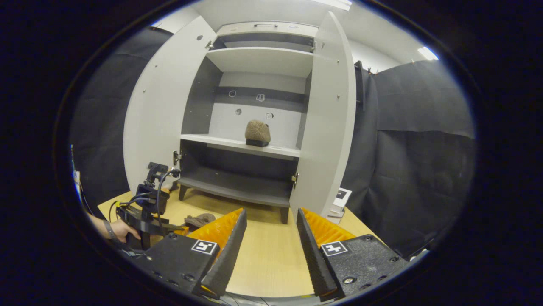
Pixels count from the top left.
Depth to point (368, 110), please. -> 86.3cm.
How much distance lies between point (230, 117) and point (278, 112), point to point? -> 25.9cm.
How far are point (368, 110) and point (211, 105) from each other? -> 116.7cm.
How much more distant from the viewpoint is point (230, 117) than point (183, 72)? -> 37.5cm.
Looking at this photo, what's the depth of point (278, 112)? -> 66.6cm.
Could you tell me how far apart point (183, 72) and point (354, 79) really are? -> 51.7cm.
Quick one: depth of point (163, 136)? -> 33.6cm.
